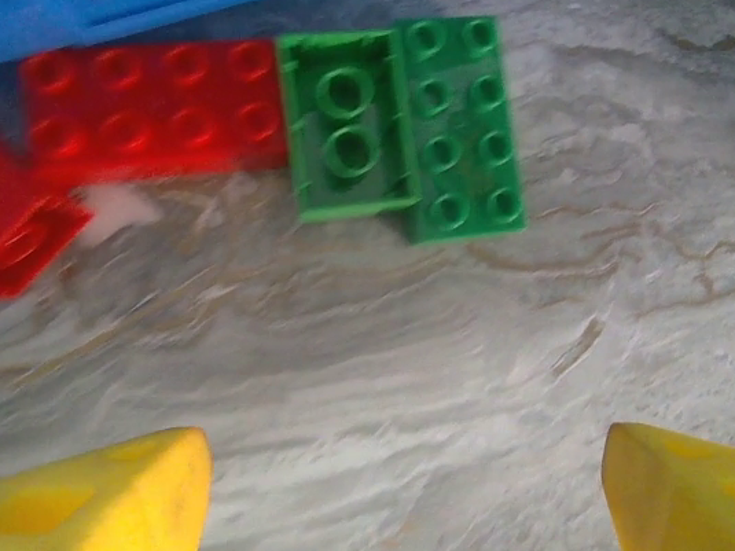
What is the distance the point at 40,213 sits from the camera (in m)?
0.136

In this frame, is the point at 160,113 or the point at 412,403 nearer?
the point at 160,113

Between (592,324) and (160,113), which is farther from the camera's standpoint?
(592,324)

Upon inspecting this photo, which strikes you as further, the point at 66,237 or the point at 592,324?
the point at 592,324

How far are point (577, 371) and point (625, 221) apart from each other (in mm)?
53

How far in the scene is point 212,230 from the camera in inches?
6.29

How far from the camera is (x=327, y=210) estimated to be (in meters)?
0.141

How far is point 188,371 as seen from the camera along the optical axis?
15.9cm

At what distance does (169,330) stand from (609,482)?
120 millimetres

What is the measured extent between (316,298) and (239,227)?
0.031 m

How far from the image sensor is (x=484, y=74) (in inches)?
5.88

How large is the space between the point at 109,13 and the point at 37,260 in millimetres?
68

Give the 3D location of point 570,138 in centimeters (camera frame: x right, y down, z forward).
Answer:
(6.8, -4.6, 17.4)

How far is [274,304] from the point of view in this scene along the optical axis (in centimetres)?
16.2

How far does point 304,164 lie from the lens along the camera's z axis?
5.61 inches

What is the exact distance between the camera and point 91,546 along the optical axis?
2.52 inches

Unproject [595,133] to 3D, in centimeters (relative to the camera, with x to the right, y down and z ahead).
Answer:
(7.7, -4.8, 17.5)

